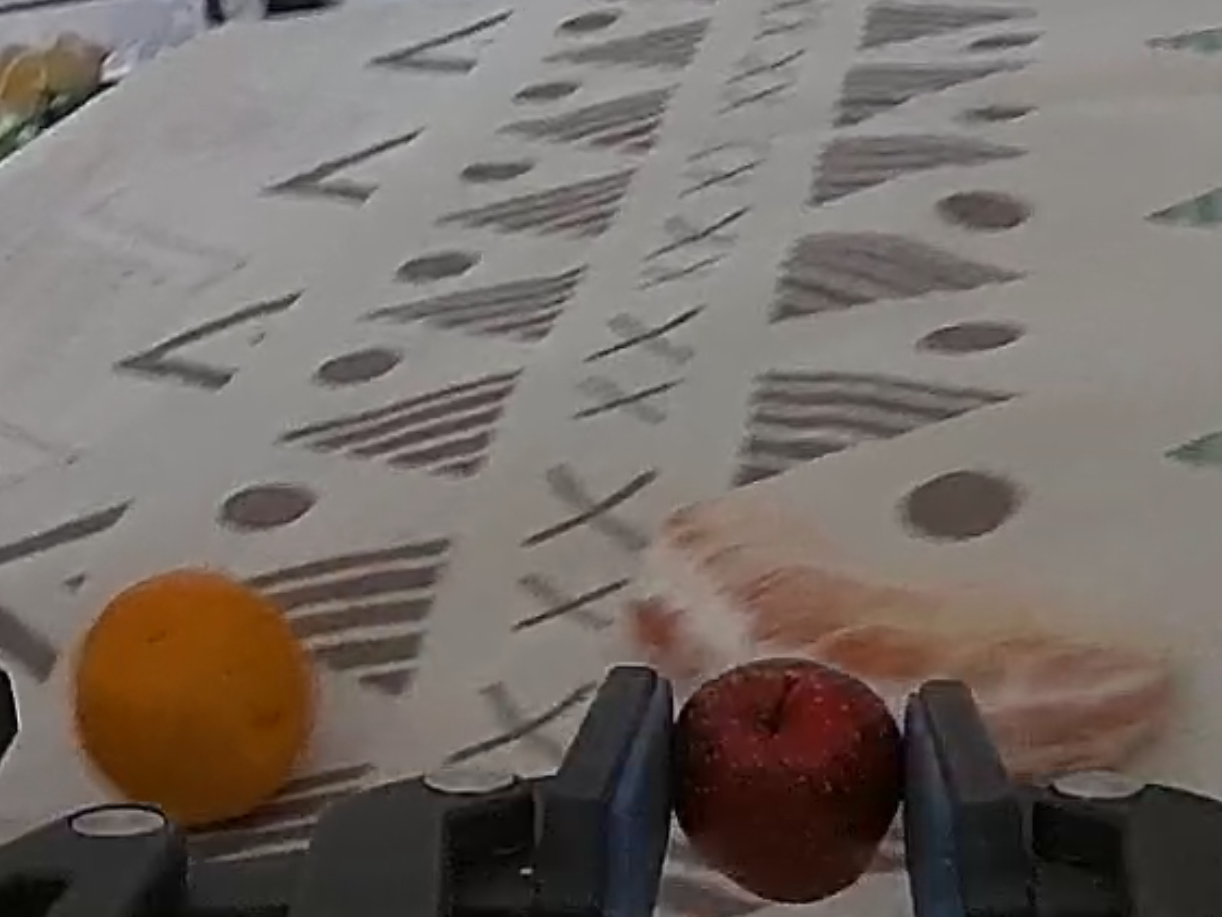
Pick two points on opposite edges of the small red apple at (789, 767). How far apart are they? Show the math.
True size ≈ 2.0 cm
Edge pixels: (789, 658), (789, 905)
Size in pixels = 905 - 658 = 247 px
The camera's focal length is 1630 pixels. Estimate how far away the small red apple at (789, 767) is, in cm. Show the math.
Distance from the camera = focal length × true size / size in pixels = 1630 × 2.0 / 247 = 13.2 cm
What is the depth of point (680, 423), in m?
0.292
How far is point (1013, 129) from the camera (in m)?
0.370
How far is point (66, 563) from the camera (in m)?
0.283
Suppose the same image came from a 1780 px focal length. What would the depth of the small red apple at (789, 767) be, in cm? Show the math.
Distance from the camera = focal length × true size / size in pixels = 1780 × 2.0 / 247 = 14.4 cm
